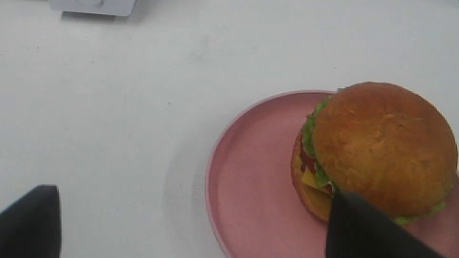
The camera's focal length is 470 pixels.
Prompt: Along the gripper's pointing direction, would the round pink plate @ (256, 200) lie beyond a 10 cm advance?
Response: yes

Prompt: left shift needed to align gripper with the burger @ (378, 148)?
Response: no

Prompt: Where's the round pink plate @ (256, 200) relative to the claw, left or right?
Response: right

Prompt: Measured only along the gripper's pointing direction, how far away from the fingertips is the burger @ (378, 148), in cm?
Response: 17

